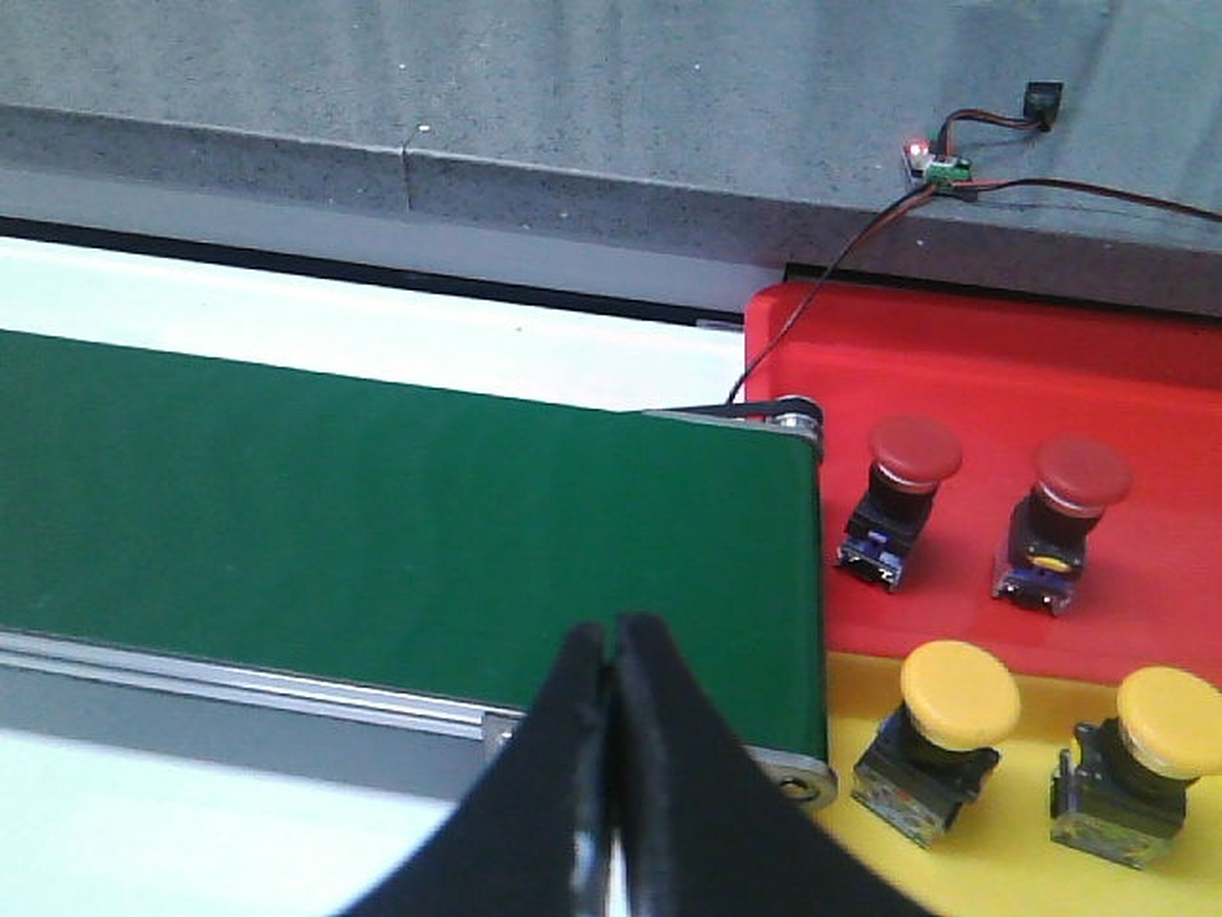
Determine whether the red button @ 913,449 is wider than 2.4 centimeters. yes
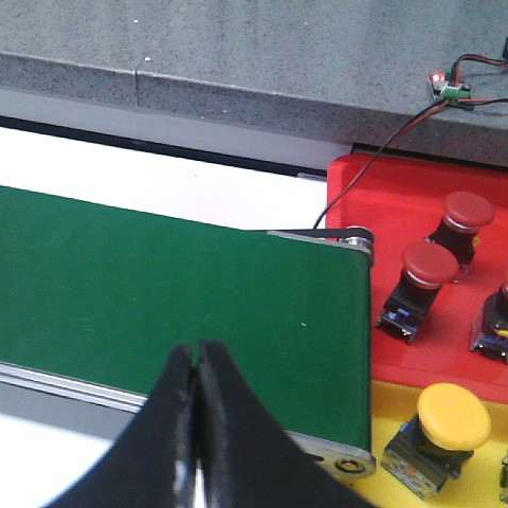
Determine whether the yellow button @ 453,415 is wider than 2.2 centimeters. yes
